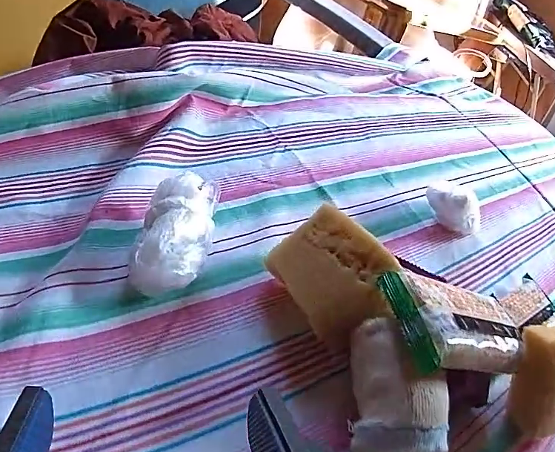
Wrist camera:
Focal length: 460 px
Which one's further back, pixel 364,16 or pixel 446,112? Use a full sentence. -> Ranking pixel 364,16 and pixel 446,112 by depth, the farther comes out as pixel 364,16.
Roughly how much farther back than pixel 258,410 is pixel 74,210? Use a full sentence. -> Behind pixel 258,410, at a greater camera distance, sits pixel 74,210, by 0.16 m.
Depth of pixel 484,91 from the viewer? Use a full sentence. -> In camera coordinates, pixel 484,91 has a depth of 0.71 m.
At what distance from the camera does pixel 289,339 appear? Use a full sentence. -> The distance from the camera to pixel 289,339 is 0.25 m.
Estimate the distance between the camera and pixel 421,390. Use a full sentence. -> The camera's distance to pixel 421,390 comes out to 0.21 m.
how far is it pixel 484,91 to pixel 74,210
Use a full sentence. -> The real-world distance between pixel 484,91 and pixel 74,210 is approximately 0.70 m.
